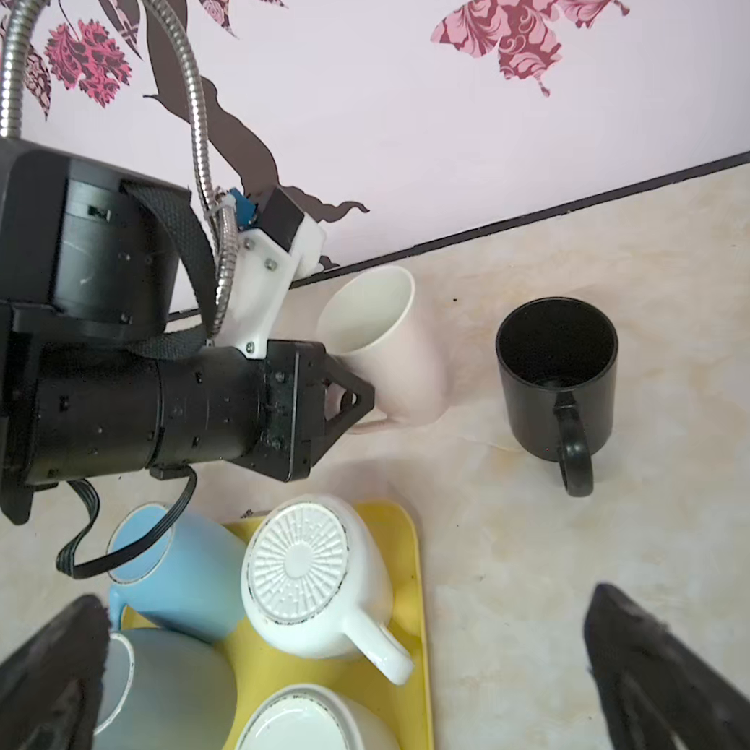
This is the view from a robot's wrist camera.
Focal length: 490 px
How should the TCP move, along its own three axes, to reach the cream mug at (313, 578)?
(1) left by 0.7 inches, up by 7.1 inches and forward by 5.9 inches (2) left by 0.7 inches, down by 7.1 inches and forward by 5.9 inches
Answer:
2
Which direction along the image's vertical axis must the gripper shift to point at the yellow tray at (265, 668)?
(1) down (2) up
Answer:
1
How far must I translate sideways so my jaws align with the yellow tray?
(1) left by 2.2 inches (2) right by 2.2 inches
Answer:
1
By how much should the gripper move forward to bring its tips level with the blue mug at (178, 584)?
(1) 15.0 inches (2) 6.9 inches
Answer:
2
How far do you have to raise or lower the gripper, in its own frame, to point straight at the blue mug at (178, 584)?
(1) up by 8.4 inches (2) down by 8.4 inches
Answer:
2
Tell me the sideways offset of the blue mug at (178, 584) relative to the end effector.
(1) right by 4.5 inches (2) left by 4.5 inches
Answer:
2
